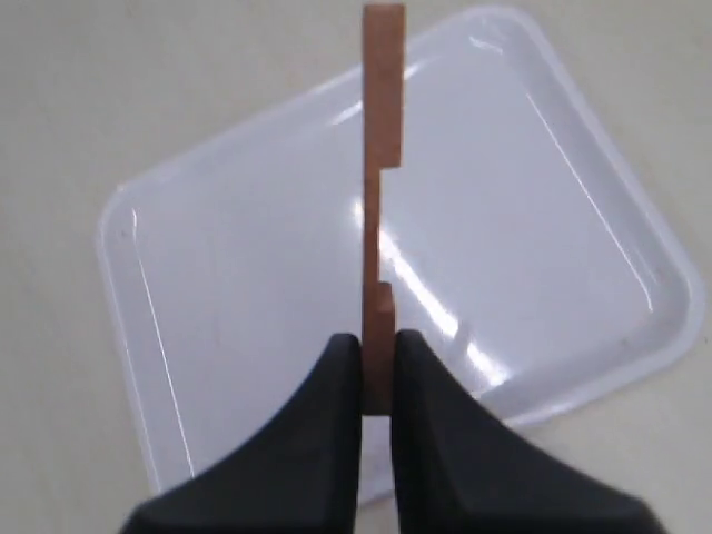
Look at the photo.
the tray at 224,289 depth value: 28.7 cm
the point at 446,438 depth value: 7.3 cm
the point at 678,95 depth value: 26.7 cm
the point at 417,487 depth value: 7.3 cm
